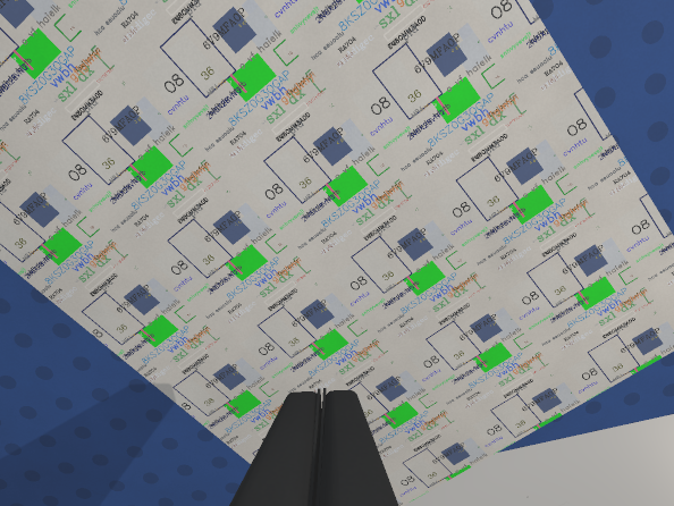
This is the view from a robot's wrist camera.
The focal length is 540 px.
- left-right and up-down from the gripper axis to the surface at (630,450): 141 mm right, 115 mm down
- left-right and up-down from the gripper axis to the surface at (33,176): 108 mm left, 27 mm up
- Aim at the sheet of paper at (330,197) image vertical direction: up
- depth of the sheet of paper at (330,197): 202 mm
